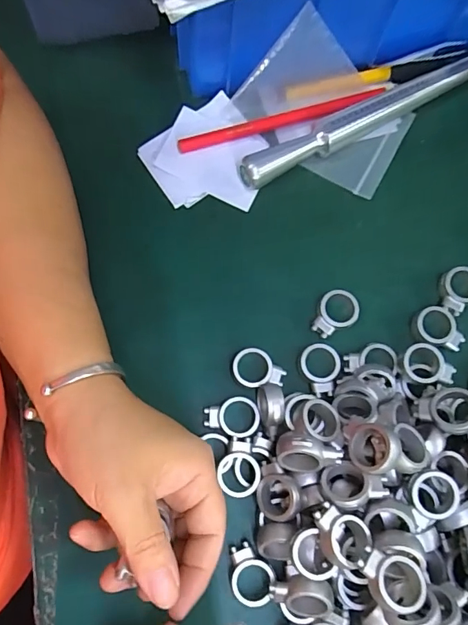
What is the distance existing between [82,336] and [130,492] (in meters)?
0.083

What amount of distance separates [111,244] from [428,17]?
264 mm

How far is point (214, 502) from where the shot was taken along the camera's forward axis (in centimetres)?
20.2

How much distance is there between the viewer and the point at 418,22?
1.085ft

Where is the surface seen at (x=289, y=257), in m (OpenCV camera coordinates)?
(0.037, -0.034, 0.311)

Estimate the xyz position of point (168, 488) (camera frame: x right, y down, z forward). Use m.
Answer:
(-0.032, 0.088, 0.197)

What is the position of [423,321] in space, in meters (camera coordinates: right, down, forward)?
(0.124, 0.010, 0.293)

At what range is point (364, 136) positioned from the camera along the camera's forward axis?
335mm

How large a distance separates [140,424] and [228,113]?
234 mm

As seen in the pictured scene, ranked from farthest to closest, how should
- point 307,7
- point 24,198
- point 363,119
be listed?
point 363,119 → point 307,7 → point 24,198

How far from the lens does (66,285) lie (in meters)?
0.226

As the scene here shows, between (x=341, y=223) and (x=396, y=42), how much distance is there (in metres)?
0.136

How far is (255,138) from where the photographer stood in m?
0.330

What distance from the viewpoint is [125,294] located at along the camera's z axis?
0.291 metres

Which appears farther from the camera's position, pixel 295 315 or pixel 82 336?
pixel 295 315

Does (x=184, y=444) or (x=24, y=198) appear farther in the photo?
(x=24, y=198)

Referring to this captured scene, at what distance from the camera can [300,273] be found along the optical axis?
0.307 m

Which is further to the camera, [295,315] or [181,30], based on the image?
[181,30]

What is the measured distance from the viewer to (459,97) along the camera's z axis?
1.161ft

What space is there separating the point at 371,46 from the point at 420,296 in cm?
18.3

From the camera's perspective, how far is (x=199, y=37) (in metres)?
0.347

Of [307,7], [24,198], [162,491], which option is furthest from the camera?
[307,7]

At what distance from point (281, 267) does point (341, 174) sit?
3.60 inches
